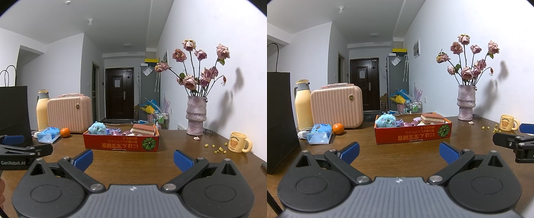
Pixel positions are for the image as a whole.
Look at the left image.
Operator: What's the depth to the red cardboard box @ <120, 142>? Reply in plain English.
Robot: About 51.1 centimetres.
Operator: How far away does point <79, 24> sit from the point where this was shot? Reply in plain English.
Robot: Roughly 200.7 centimetres.
Operator: In terms of distance from the camera, does point <43, 67> exceed the counter @ <127, 161>?
Robot: yes
Operator: Does point <40, 48> lie beyond 440 centimetres of the camera?
Robot: no
Operator: How far is it from the red cardboard box @ <120, 142> over to the counter @ <127, 161>? Reply in plain English.
Robot: Approximately 9.6 centimetres.
Operator: Looking at this photo, is point <212, 120> or point <135, 197> farther from where the picture was taken? Reply in plain English.
Robot: The farther one is point <212, 120>.
Operator: Quick one: depth of point <199, 130>? Reply in plain English.
Robot: Depth: 69.3 centimetres.
